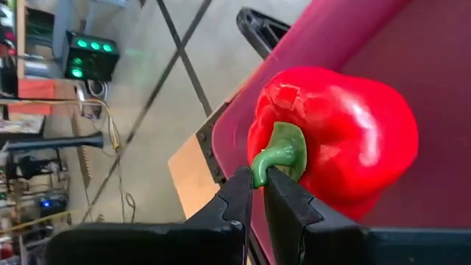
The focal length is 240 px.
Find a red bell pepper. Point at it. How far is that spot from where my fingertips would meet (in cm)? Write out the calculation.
Where the fingertips would meet: at (259, 176), depth ≈ 11.0 cm
Red bell pepper: at (338, 140), depth ≈ 9.7 cm
Forward = object depth - fingertip depth = 9.7 - 11.0 = -1.3 cm
Right of the fingertips ≈ 3.1 cm
Down from the fingertips ≈ -1.7 cm
Straight-line distance = √(forward² + right² + down²) = √((-1.3)² + 3.1² + (-1.7)²) = 3.8 cm
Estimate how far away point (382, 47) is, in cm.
14.0
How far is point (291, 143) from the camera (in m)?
0.10
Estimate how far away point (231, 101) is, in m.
0.17
